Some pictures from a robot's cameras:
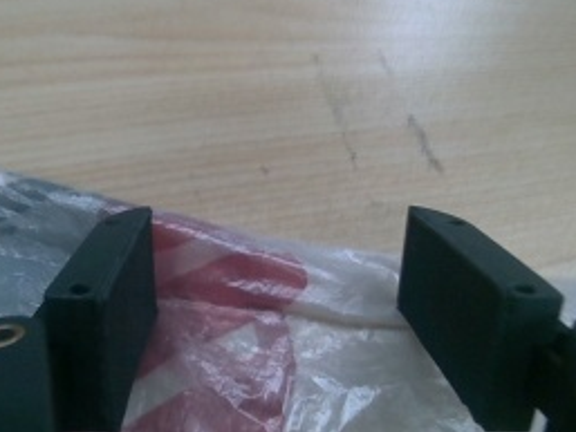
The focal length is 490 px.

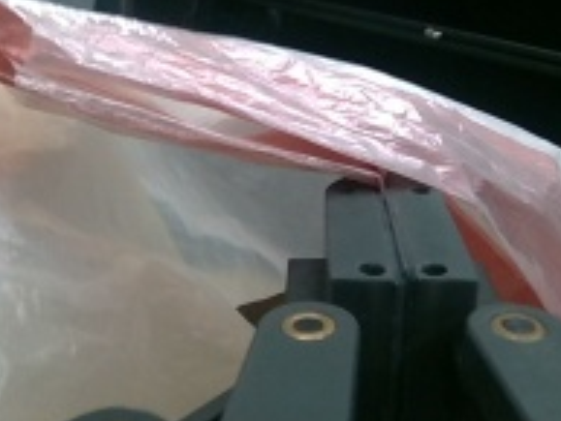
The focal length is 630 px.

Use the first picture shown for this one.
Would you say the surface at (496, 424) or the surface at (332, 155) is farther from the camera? Given the surface at (496, 424) and the surface at (332, 155), the farther one from the lens is the surface at (332, 155).
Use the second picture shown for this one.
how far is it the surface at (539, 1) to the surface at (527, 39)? The 3D distance between the surface at (539, 1) and the surface at (527, 39) comes to 6.6 cm.
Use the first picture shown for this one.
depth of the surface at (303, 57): The scene depth at the surface at (303, 57) is 15.6 cm.
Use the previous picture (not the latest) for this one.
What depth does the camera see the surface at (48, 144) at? Relative to the camera, the surface at (48, 144) sits at a depth of 12.6 cm.
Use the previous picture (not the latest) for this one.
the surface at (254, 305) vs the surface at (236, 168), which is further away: Of the surface at (254, 305) and the surface at (236, 168), the more distant from the viewpoint is the surface at (236, 168).
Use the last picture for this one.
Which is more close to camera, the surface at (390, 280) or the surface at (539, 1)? Comparing how far the surface at (390, 280) and the surface at (539, 1) are from the camera, the nearer is the surface at (390, 280).
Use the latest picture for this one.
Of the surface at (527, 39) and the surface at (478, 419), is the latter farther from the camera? No.
